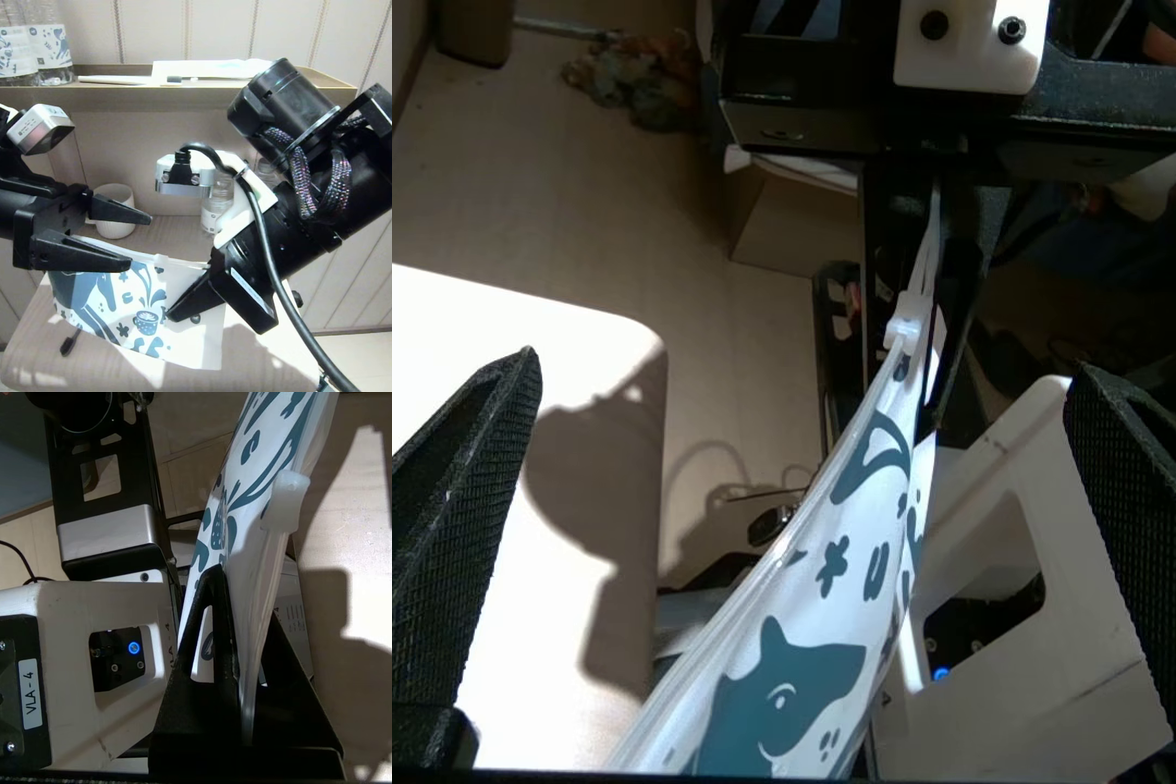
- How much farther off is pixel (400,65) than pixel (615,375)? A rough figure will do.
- 4 feet
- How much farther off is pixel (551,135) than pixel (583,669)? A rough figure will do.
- 5 feet
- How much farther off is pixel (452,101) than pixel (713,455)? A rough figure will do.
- 1 foot
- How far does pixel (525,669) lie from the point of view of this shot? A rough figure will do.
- 1 foot
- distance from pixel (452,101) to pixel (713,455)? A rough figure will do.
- 4 feet
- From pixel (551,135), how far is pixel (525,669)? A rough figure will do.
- 6 feet
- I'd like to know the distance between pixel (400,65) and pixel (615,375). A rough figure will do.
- 5 feet
